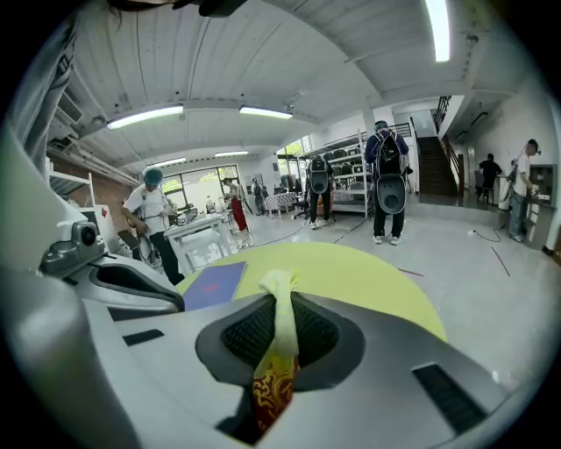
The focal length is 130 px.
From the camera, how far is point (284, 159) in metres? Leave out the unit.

6.02

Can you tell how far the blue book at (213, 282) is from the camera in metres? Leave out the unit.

0.32

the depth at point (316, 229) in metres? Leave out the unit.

2.83

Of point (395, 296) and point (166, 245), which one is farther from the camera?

point (166, 245)

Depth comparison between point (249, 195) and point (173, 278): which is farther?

point (249, 195)

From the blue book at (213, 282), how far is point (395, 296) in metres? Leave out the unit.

0.42

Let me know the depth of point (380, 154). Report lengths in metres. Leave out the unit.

1.23

